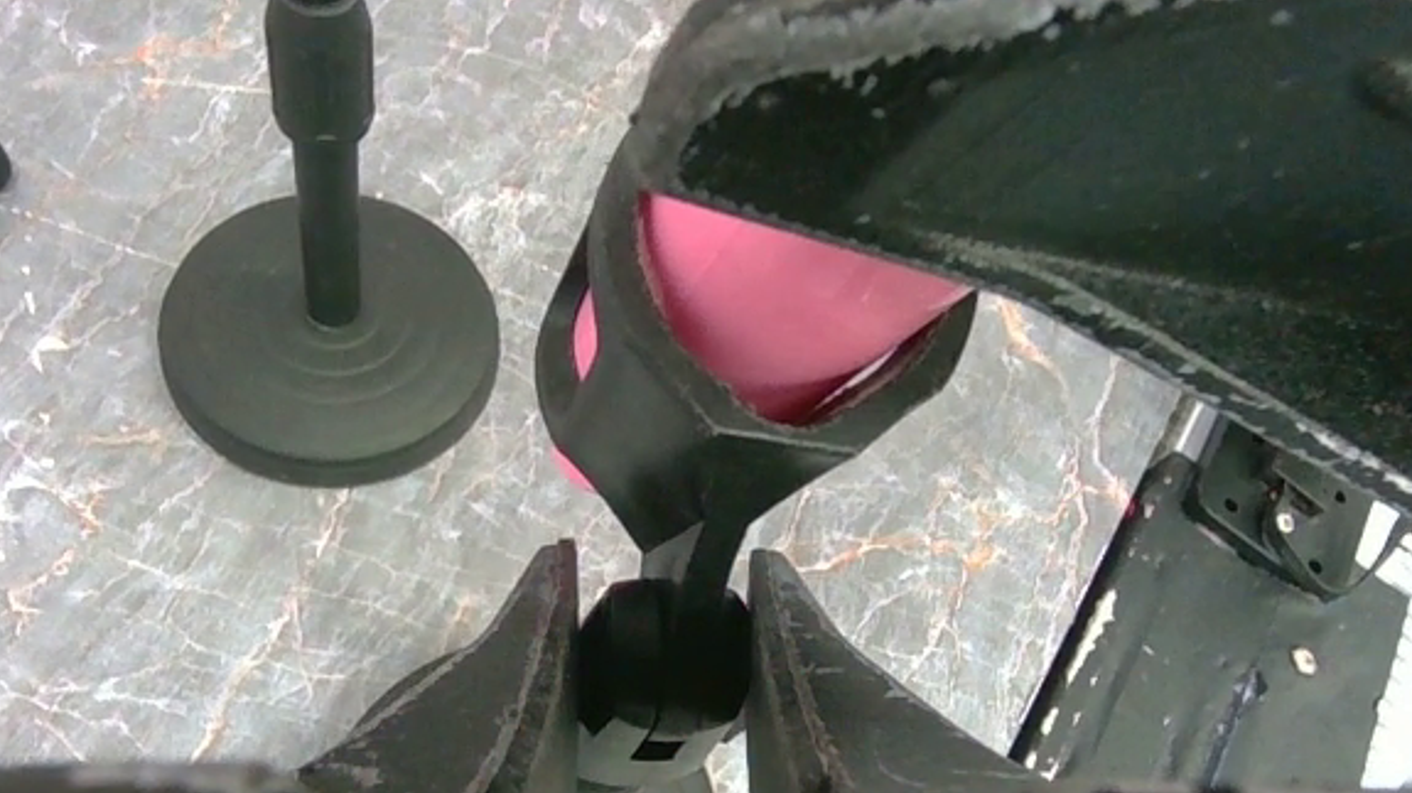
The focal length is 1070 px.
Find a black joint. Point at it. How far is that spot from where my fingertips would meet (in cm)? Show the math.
Where the fingertips would meet: at (670, 575), depth ≈ 14.9 cm
Black joint: at (318, 35), depth ≈ 23.6 cm
Forward = object depth - fingertip depth = 23.6 - 14.9 = 8.7 cm
Right of the fingertips ≈ -8.0 cm
Down from the fingertips ≈ -11.0 cm
Distance = √(forward² + right² + down²) = √(8.7² + (-8.0)² + (-11.0)²) = 16.1 cm
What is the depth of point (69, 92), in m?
0.380
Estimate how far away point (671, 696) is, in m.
0.129
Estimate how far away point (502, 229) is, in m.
0.400
